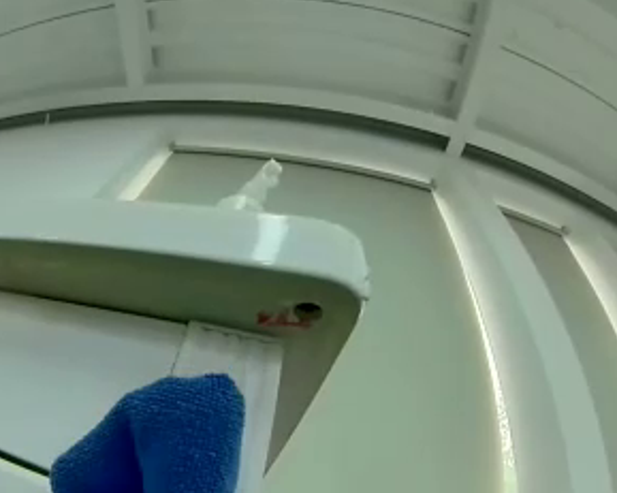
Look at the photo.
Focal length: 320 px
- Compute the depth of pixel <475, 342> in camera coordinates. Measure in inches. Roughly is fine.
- 46 inches
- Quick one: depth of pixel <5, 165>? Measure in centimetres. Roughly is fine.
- 135 centimetres
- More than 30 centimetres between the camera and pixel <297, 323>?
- no
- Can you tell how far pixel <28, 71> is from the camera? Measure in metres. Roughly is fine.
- 1.81 metres
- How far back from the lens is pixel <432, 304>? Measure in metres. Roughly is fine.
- 1.26 metres
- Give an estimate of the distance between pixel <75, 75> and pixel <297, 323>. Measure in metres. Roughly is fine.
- 2.67 metres
